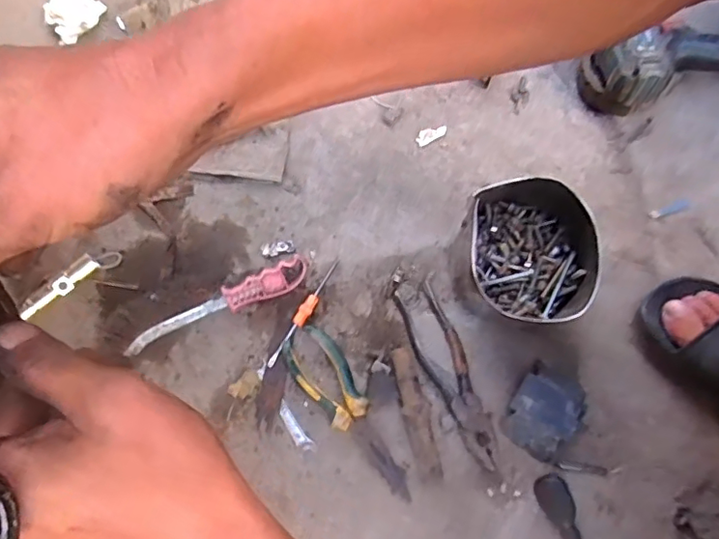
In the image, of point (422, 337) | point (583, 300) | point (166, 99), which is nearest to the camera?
point (166, 99)

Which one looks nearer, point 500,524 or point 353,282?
point 500,524

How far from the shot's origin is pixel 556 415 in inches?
21.63

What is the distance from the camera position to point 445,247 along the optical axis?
62.3 centimetres

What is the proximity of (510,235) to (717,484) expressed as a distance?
1.004ft

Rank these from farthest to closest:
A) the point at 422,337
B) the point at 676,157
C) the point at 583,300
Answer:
the point at 676,157
the point at 422,337
the point at 583,300

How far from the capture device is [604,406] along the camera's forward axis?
576 mm

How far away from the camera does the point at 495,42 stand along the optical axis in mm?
229

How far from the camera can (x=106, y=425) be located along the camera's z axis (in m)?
0.19

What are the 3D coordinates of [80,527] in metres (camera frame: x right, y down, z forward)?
(-0.096, 0.089, 0.183)

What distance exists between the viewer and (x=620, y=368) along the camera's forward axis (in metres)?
0.59

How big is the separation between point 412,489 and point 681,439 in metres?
0.27

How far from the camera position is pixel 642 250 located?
620 mm

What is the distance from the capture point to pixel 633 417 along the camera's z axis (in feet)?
1.89

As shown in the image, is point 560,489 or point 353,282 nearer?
point 560,489

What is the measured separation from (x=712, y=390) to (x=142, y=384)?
0.55m

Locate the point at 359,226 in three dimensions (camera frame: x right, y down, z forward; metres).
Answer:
(0.000, -0.048, 0.625)

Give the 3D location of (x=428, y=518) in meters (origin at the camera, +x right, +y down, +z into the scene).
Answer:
(0.066, 0.240, 0.539)

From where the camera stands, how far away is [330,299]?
61.4 cm

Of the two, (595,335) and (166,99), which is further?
(595,335)

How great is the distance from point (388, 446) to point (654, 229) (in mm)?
373

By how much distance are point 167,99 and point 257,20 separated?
39mm

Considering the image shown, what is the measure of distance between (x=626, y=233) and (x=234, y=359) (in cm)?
45.0
